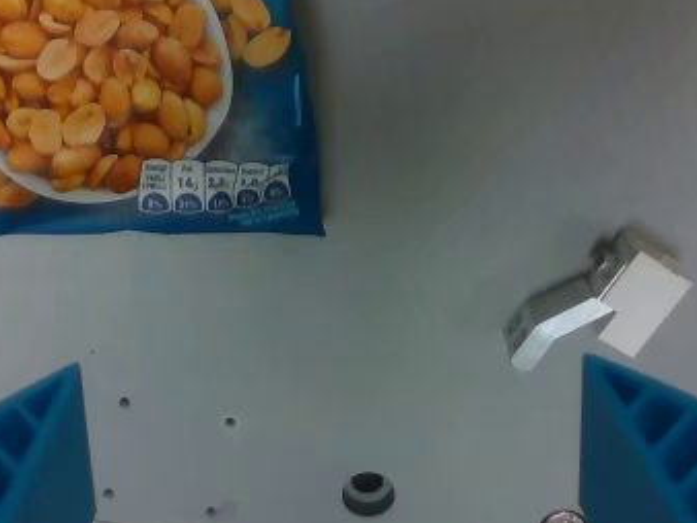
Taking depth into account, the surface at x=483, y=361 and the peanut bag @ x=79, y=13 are 17 centimetres apart.
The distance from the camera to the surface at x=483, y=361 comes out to 42 centimetres.
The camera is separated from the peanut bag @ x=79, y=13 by 35 centimetres.
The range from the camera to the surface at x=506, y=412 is 43 centimetres.
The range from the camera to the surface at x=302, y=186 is 38 centimetres.
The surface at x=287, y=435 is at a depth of 43 centimetres.
